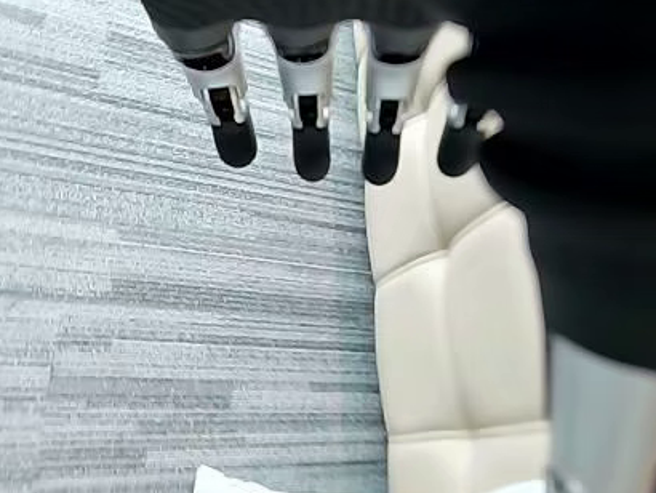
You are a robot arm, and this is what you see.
From the viewpoint of this photo, the point at (472, 87) is 5.9 cm away.
Relative to the camera, the point at (482, 359) sits at a depth of 47.1 cm.
The camera's distance to the point at (21, 311) comes out to 51.6 cm.
Between the point at (274, 466) and the point at (482, 359), the distance is 25.8 cm.
